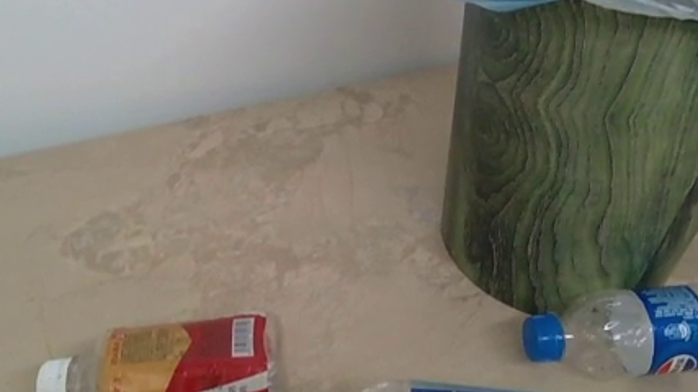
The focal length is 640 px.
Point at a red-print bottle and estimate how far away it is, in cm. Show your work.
Location: (201, 376)
Endpoints: (36, 381), (279, 370)
Size in pixels = √((279 − 36)² + (381 − 370)²) = 243 px
True size ≈ 13.3 cm
Distance = focal length × true size ÷ size in pixels = 640 × 13.3 ÷ 243 = 35.0 cm
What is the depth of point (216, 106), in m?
0.674
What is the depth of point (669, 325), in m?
0.400
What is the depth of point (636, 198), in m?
0.384
